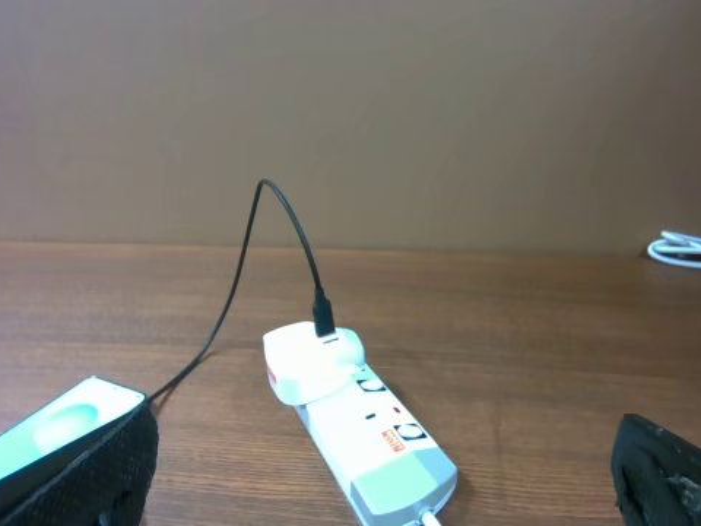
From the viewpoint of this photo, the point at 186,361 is 43.4 cm away.
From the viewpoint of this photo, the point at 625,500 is 8.6 cm away.
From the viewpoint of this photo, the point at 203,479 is 31.7 cm away.
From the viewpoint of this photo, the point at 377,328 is 47.0 cm away.
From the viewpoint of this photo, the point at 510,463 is 31.4 cm away.
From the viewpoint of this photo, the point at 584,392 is 37.2 cm away.
